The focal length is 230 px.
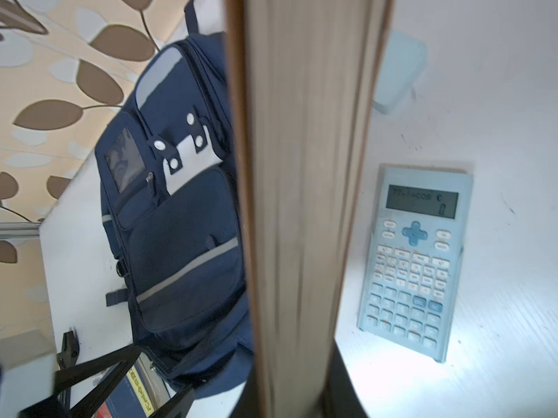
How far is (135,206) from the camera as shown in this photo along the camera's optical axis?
0.397 meters

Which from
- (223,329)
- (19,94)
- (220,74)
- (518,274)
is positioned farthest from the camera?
(19,94)

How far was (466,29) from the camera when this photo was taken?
8.19 inches

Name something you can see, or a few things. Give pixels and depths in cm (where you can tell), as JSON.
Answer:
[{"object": "bag", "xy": [173, 235], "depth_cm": 34.1}, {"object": "brown book", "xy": [304, 181]}, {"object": "light-blue calculator", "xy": [416, 260], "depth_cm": 21.3}]

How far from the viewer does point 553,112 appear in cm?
17.4

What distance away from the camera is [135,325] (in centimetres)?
40.9

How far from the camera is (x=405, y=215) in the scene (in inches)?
8.63

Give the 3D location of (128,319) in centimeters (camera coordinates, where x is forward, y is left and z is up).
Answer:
(48.5, 28.9, -20.1)

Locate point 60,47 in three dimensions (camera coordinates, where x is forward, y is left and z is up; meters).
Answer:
(0.444, 0.385, 0.269)

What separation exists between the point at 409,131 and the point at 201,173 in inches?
9.94

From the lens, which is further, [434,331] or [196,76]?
[196,76]

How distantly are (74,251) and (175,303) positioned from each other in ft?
1.553

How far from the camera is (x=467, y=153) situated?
0.672ft

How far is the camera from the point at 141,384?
43.9 centimetres

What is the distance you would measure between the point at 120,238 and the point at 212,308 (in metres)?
0.248

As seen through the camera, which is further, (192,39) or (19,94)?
(19,94)

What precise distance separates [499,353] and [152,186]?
1.482 feet

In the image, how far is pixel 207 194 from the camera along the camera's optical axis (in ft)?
0.987
